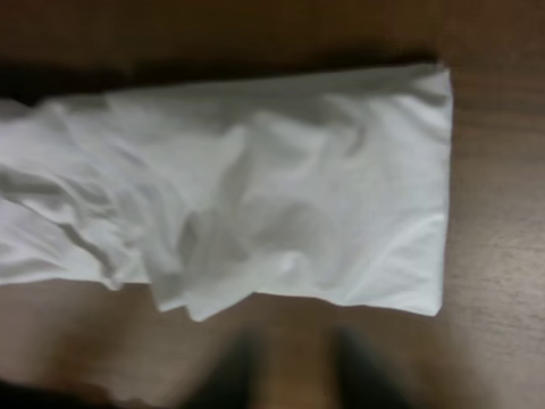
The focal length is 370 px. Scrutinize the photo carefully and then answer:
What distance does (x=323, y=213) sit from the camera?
205 millimetres

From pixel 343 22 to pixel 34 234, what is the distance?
0.26 meters

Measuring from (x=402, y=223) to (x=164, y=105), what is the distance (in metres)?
0.15

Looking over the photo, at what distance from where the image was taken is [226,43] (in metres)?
0.21

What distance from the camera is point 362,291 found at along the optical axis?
22.5 centimetres

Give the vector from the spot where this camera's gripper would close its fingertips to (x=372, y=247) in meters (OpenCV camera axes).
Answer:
(0.052, -0.010, 0.113)

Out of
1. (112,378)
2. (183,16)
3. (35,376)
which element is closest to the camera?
(183,16)

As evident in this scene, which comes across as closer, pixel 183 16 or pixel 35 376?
pixel 183 16

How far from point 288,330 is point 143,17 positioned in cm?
23.9

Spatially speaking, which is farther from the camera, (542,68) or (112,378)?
(112,378)

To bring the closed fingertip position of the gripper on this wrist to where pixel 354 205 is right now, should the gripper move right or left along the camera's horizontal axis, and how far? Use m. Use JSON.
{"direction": "right", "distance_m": 0.039}

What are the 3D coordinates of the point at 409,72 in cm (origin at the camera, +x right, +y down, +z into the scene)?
(7.1, -6.8, 18.5)

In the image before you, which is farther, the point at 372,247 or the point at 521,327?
the point at 521,327

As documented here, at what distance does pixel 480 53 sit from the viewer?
0.595ft

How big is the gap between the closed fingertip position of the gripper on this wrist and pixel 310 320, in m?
0.20

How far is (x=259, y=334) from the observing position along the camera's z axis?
0.996 feet

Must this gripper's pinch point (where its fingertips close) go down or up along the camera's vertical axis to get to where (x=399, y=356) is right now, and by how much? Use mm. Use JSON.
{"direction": "down", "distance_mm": 83}

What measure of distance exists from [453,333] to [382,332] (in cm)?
5.1

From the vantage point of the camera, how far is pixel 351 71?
195 mm

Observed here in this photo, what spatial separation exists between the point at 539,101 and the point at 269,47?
5.80 inches

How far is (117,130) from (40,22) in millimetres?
87

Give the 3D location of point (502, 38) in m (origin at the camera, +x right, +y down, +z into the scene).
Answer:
(0.115, -0.083, 0.176)

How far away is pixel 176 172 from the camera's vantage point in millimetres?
219

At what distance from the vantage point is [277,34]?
201mm

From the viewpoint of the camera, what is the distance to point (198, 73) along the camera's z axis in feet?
0.72

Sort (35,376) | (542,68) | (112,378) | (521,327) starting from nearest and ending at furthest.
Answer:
(542,68) < (521,327) < (112,378) < (35,376)

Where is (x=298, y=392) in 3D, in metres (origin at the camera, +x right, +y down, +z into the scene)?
(0.023, 0.166, 0.325)
